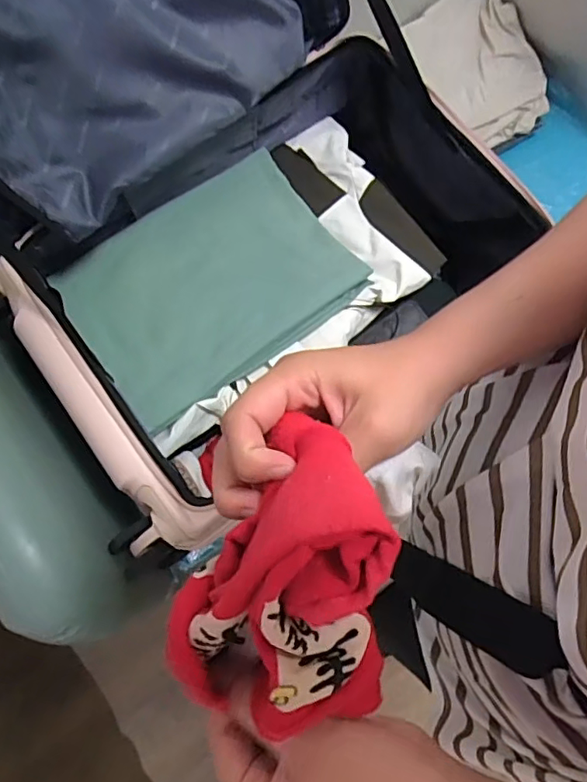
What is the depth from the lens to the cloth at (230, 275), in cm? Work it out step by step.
Edge pixels: (98, 361), (316, 217)
Real size parallel to the image plane ≈ 35.0 cm
Size in pixels = √((316 − 98)² + (361 − 217)²) = 261 px
Focal length ≈ 560 px
Depth = focal length × real size / size in pixels = 560 × 35.0 / 261 = 75.1 cm
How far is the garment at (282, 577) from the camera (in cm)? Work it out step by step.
Edge pixels: (284, 415), (282, 740)
Real size parallel to the image plane ≈ 13.5 cm
Size in pixels = √((284 − 282)² + (740 − 415)²) = 325 px
Depth = focal length × real size / size in pixels = 560 × 13.5 / 325 = 23.3 cm
